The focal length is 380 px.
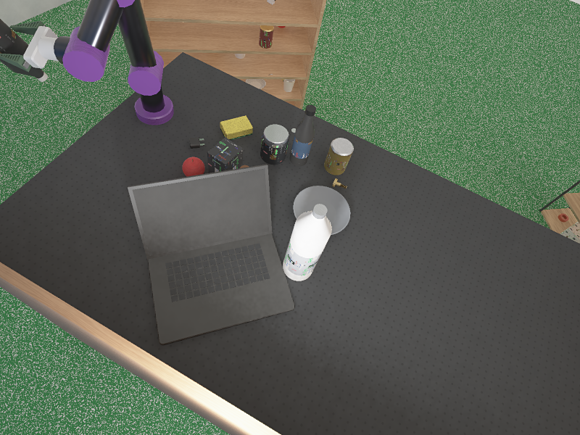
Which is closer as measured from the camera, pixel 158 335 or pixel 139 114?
pixel 158 335

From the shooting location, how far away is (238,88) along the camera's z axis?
1.418 metres

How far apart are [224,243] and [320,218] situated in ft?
1.196

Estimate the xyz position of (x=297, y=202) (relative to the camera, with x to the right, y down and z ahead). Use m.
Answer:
(0.024, -0.046, 1.171)

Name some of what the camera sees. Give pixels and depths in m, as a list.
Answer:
- bottle [307, 243]: 0.865 m
- plate [328, 199]: 1.209 m
- sponge [236, 127]: 1.272 m
- charger [196, 143]: 1.234 m

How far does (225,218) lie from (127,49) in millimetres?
551

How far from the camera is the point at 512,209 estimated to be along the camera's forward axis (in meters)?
2.438

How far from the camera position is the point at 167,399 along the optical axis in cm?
162.0

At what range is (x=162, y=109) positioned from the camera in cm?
126.5

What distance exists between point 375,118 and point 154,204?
209.7 cm

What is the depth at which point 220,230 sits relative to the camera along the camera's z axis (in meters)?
1.050

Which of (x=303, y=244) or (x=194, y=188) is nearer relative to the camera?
(x=303, y=244)

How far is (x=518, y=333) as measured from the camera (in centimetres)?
107.3

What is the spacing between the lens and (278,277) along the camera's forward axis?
1045 mm

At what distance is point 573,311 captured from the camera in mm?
1134

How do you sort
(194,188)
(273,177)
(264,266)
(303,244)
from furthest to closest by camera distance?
(273,177)
(264,266)
(194,188)
(303,244)

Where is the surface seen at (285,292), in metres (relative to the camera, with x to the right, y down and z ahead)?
(-0.013, 0.204, 1.025)

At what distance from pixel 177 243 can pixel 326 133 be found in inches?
26.35
